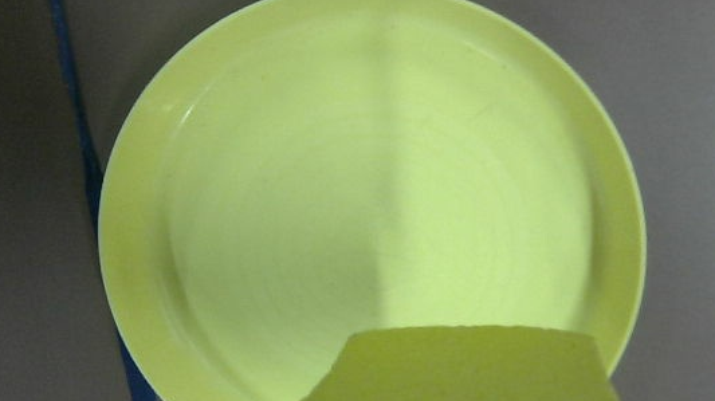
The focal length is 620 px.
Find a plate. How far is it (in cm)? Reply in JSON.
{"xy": [373, 220], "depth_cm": 23.9}
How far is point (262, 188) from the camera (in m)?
0.235
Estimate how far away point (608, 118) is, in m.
0.223
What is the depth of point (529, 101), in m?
0.225
